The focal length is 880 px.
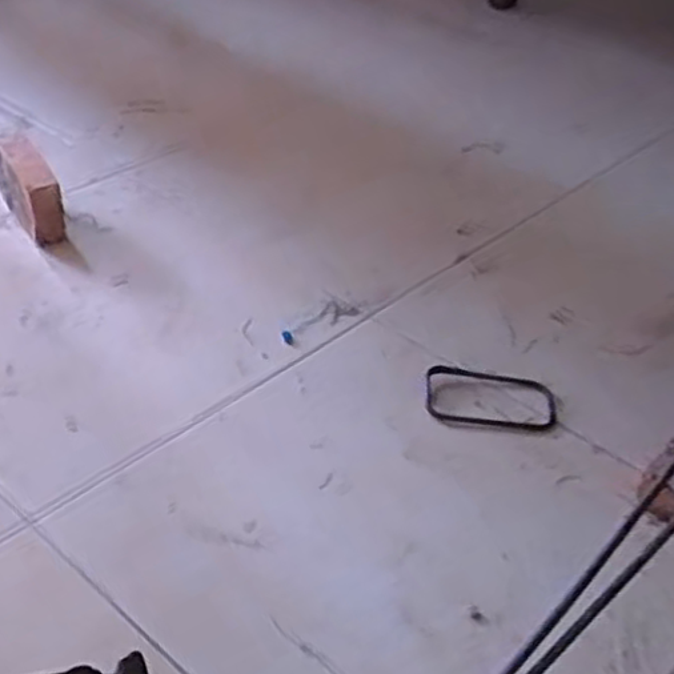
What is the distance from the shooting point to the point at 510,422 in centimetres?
97.9

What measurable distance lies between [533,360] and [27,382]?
579mm

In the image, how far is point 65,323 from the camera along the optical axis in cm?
103.6

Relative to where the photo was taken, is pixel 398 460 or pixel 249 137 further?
pixel 249 137

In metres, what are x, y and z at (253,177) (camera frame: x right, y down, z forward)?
(-0.152, -0.285, 1.616)

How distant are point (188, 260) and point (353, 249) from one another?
32.8 cm

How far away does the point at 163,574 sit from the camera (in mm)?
767

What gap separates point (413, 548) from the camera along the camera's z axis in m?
0.820

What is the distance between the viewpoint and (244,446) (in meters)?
0.906

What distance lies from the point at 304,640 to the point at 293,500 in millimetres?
160

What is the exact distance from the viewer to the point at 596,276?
1306mm

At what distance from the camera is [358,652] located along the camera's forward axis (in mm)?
720

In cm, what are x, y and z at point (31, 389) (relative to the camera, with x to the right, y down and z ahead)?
(-33.6, 5.7, 94.3)

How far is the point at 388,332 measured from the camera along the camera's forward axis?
3.483 feet

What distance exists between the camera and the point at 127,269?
3.744 feet

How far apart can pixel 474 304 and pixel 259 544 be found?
1.587 feet

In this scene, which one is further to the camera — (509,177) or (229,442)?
(509,177)

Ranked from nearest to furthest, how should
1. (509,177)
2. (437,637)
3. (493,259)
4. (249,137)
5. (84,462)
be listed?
(437,637)
(84,462)
(493,259)
(509,177)
(249,137)

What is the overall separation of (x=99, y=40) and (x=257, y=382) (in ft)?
4.048

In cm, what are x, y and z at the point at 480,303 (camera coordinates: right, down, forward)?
(18.1, -4.1, 115.0)

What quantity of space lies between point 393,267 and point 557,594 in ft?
2.141

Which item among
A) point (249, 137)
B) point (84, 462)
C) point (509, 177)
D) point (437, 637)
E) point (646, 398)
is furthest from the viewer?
point (249, 137)

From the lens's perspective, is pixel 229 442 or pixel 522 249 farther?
pixel 522 249
